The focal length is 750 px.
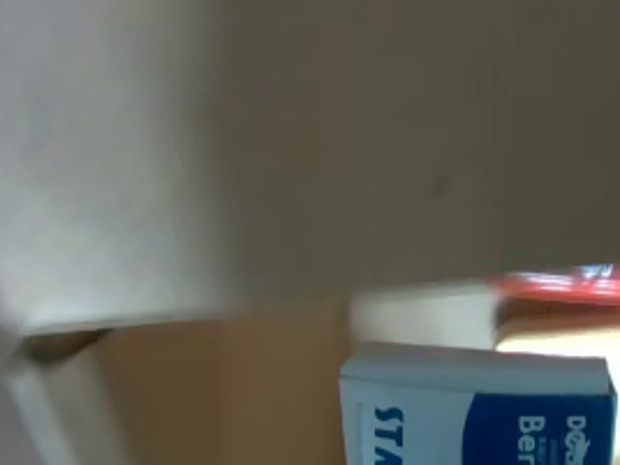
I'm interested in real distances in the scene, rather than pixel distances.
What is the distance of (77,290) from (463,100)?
47 mm

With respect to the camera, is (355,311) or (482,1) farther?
(355,311)

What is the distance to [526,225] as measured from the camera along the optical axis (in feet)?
0.235

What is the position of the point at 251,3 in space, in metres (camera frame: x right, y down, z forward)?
(-0.005, -0.021, 0.073)

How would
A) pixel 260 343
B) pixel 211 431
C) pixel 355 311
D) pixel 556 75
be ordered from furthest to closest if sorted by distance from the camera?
pixel 355 311, pixel 260 343, pixel 211 431, pixel 556 75

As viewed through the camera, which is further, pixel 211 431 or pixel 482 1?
pixel 211 431

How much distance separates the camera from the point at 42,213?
0.087m

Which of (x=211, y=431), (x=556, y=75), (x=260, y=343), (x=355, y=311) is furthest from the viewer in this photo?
(x=355, y=311)

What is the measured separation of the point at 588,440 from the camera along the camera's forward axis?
2.77 inches

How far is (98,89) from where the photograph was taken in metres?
0.080

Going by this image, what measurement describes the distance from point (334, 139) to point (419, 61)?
1.1 cm

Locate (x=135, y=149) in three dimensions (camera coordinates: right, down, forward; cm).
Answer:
(-1.7, -0.8, 8.1)

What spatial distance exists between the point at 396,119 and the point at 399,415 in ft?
0.095

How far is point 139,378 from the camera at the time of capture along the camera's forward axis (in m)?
0.110

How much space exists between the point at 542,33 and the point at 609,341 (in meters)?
0.114

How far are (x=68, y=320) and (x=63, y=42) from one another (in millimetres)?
30

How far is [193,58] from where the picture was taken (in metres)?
0.076

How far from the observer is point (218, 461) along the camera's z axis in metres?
0.126

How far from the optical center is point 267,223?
7.9cm

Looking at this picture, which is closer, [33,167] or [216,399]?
[33,167]

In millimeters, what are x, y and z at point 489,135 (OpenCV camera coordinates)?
(17, -9, 70)

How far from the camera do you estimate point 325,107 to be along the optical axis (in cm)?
7.4
